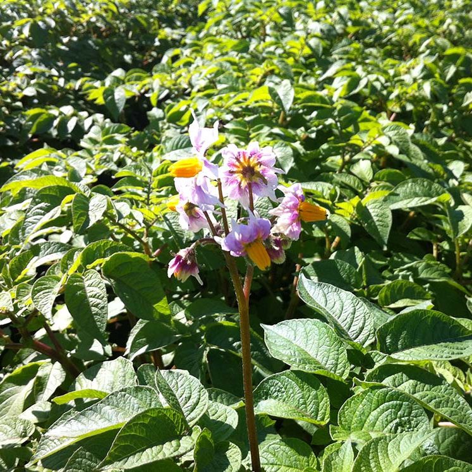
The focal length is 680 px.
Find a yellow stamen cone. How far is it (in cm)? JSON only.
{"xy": [186, 167], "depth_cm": 19.3}
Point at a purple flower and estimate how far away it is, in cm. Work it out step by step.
Position in the image: (199, 150)
Edge pixels: (189, 177), (215, 121)
Apparent size = sqrt((215 - 189)^2 + (177 - 121)^2) = 62 px
Real size: about 1.8 cm
Depth = focal length * real size / apparent size = 680 * 1.8 / 62 = 19.7 cm
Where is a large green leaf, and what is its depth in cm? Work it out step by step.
Position in the image: (96, 419)
Edge pixels: (32, 458), (155, 391)
Apparent size = sqrt((155 - 32)^2 + (458 - 391)^2) = 140 px
Real size: about 4.0 cm
Depth = focal length * real size / apparent size = 680 * 4.0 / 140 = 19.4 cm
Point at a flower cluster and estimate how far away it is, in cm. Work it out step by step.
Position in the image: (242, 189)
Edge pixels: (172, 163), (295, 239)
Apparent size = sqrt((295 - 172)^2 + (239 - 163)^2) = 145 px
Real size: about 4.2 cm
Depth = focal length * real size / apparent size = 680 * 4.2 / 145 = 19.7 cm
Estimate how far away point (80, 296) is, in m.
0.236
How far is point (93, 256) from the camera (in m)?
0.252
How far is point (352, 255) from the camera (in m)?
0.291
